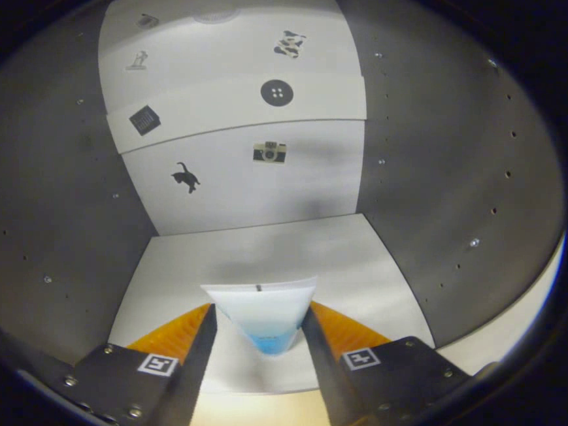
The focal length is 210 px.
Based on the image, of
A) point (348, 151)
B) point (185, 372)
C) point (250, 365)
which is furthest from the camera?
point (348, 151)

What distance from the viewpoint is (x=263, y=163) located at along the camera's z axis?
10.87 inches

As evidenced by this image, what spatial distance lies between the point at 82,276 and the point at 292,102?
33.0cm

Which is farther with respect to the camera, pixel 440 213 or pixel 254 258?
pixel 254 258

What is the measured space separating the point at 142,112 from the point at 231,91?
120 mm

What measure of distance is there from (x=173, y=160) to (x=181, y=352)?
26.2 centimetres

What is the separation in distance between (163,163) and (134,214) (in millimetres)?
101

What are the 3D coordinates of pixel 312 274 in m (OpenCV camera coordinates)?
(0.033, 0.079, 0.233)

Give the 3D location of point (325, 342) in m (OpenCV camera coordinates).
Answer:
(0.025, 0.078, 0.093)

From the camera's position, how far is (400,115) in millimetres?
177

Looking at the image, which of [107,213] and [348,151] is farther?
[348,151]

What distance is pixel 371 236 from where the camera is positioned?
0.277 m

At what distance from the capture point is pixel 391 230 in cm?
24.5

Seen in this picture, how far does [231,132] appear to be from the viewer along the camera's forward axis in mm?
245

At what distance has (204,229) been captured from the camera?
1.075 ft

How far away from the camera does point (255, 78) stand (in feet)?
0.675

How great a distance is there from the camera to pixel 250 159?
0.271 meters
